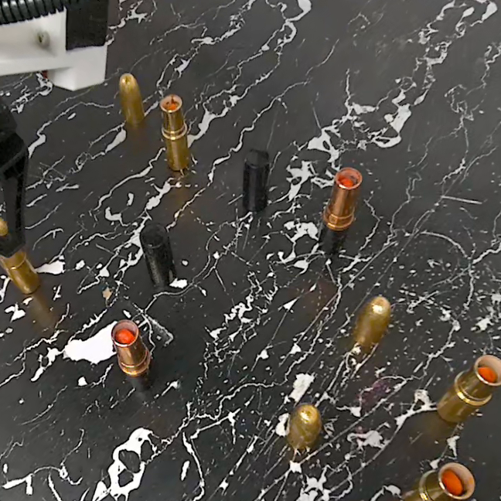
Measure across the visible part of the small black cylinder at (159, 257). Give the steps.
Real size ≈ 4.3 cm
Opposite edges: (150, 226), (168, 285)
Size in the image = √((168 − 150)² + (285 − 226)²) = 62 px
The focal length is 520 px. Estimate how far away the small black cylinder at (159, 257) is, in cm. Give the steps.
Distance = focal length × real size / size in the image = 520 × 4.3 / 62 = 36.1 cm
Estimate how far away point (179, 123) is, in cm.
39.3
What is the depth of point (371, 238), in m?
0.384
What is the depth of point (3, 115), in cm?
23.8
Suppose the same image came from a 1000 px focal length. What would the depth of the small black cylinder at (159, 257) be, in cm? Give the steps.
Distance = focal length × real size / size in the image = 1000 × 4.3 / 62 = 69.4 cm
